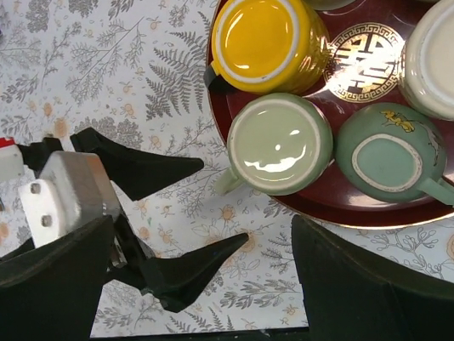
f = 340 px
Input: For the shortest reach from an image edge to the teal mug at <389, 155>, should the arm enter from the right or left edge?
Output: right
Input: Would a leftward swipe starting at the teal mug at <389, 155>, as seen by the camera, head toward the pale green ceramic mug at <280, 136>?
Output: yes
